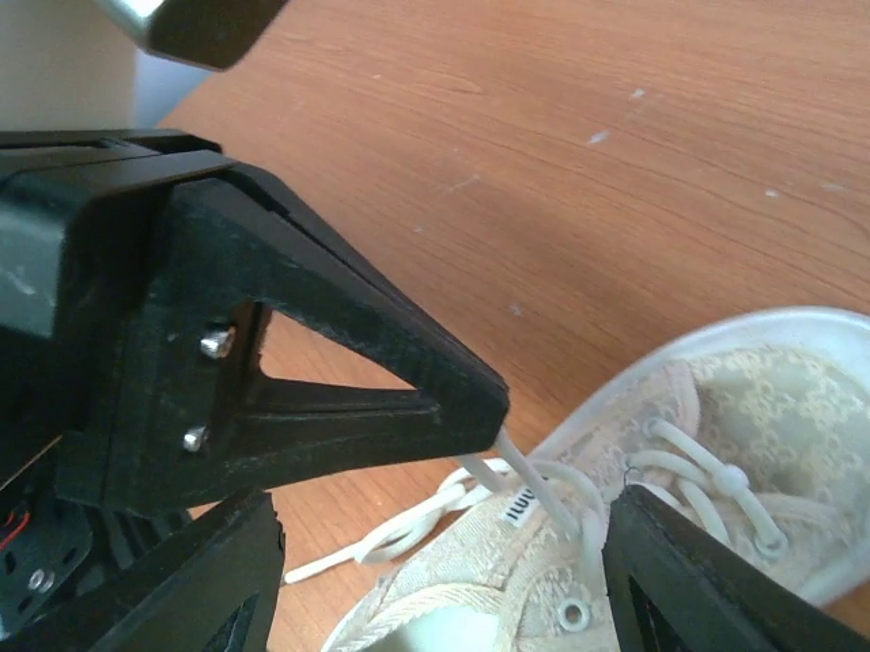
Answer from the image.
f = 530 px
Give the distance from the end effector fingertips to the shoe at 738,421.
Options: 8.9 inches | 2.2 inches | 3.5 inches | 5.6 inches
5.6 inches
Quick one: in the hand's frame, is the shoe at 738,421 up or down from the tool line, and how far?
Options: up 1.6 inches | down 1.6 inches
down 1.6 inches
